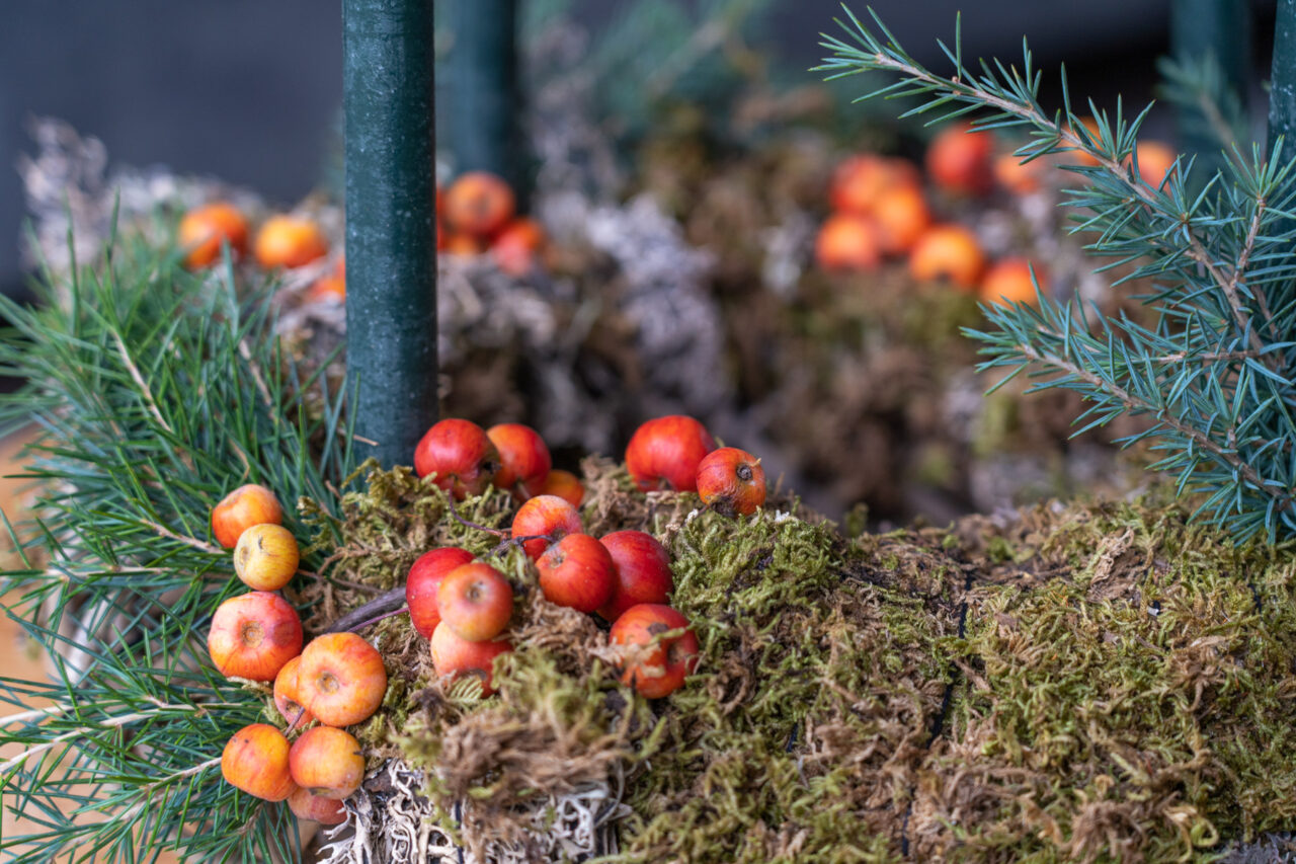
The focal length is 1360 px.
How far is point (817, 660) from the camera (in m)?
0.255
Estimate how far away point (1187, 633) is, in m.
0.261
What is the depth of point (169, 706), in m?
0.269
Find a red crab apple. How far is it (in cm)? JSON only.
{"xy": [637, 571], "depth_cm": 25.7}
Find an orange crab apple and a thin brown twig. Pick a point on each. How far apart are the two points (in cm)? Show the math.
Orange crab apple: pixel (254, 636), depth ≈ 26.7 cm
Thin brown twig: pixel (148, 394), depth ≈ 31.9 cm
Difference across the image ≈ 6.3 cm
Depth difference = 31.9 − 26.7 = 5.2 cm
Straight-line distance = √(difference across the image² + depth difference²) = √(6.3² + 5.2²) = 8.2 cm
